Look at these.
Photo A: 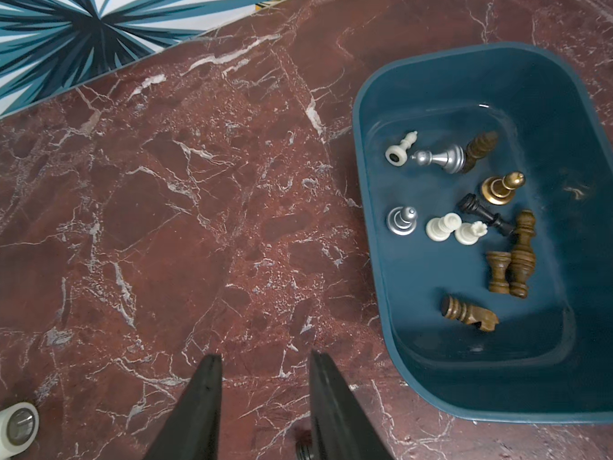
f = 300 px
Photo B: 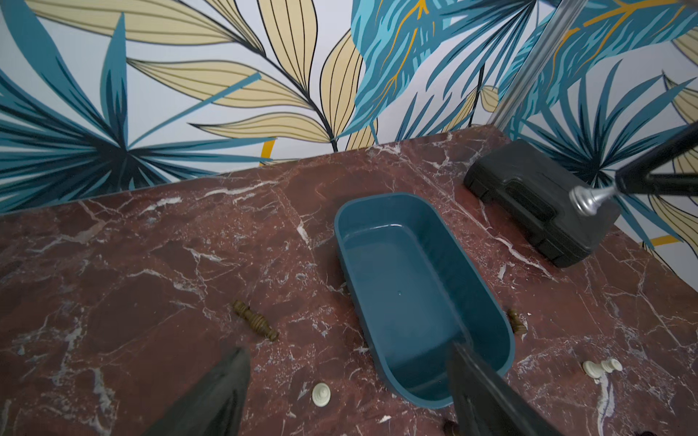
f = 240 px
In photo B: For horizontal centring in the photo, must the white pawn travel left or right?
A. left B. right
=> A. left
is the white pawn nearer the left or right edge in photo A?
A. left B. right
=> B. right
